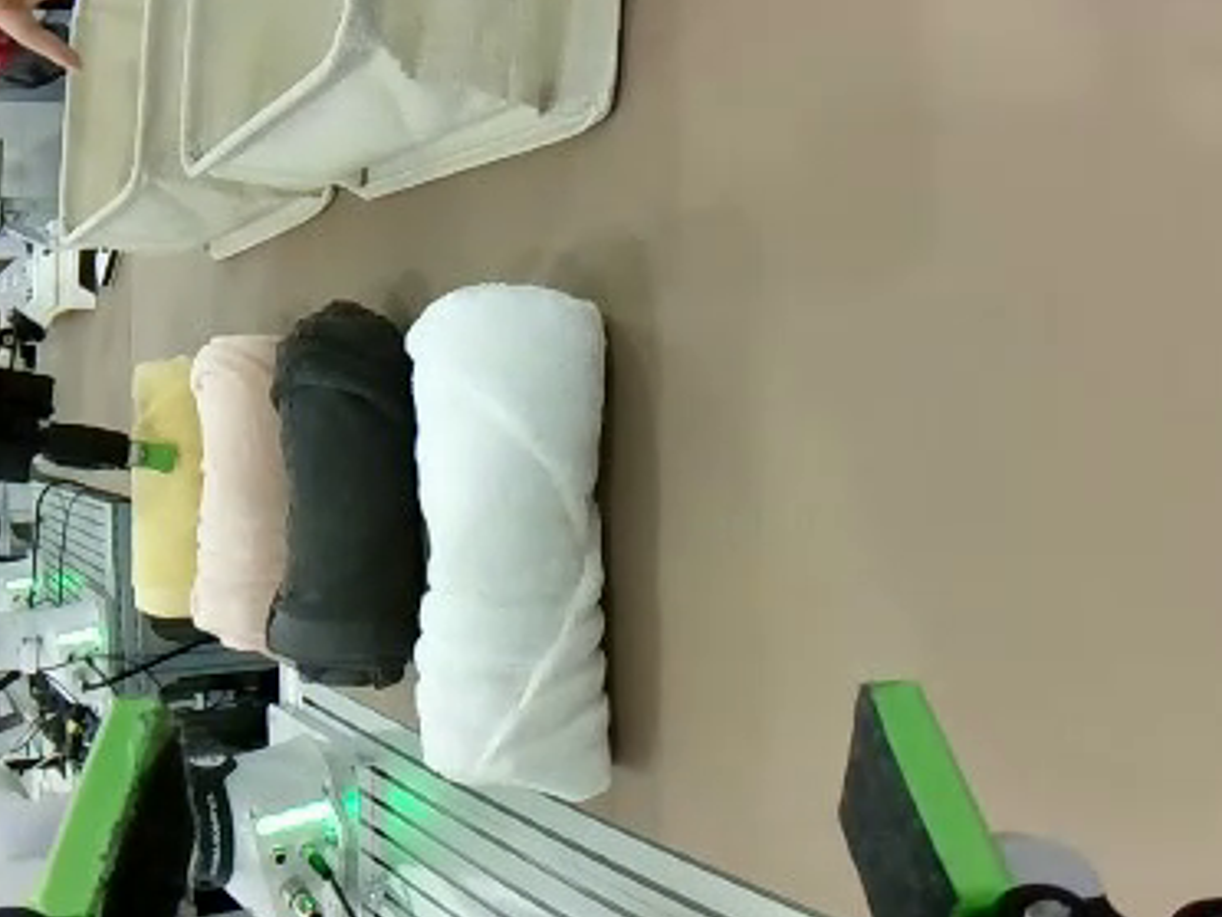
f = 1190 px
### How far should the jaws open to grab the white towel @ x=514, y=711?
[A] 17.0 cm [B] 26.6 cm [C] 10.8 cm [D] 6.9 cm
D

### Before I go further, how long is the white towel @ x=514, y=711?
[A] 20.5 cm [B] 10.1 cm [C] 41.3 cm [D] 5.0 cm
A

